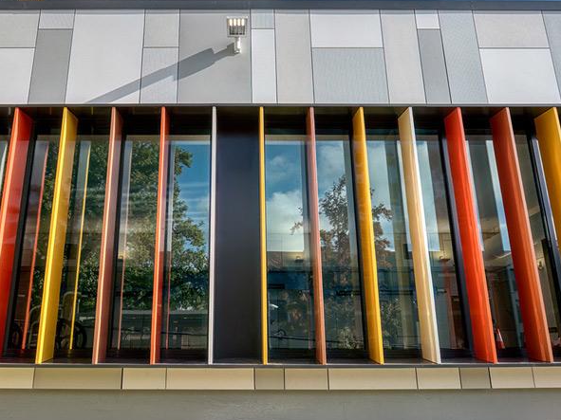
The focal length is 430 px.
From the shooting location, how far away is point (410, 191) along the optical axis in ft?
15.8

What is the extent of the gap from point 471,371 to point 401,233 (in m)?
1.56

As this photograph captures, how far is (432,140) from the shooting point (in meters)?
5.31

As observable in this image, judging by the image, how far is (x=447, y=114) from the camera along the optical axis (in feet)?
16.8

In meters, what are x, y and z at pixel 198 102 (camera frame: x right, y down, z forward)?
(-0.92, -1.21, 4.89)

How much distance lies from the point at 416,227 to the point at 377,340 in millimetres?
1255

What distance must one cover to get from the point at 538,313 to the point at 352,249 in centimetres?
192

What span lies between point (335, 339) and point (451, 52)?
3632 mm

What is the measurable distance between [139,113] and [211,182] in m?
1.41

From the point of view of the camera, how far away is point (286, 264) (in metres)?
4.73

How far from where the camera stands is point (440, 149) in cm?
527

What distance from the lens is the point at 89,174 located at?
16.6 feet

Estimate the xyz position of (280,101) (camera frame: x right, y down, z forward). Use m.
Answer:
(0.01, -1.23, 4.94)

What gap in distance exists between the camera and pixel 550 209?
16.6 feet

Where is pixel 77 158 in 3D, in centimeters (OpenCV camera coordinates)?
(-244, -61, 514)

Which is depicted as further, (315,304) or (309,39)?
(309,39)

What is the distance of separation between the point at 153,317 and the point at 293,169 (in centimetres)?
235

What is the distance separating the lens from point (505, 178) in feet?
15.8

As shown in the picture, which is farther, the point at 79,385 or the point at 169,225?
the point at 169,225

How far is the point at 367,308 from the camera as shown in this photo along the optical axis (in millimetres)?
4509

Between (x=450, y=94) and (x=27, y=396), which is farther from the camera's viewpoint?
(x=450, y=94)
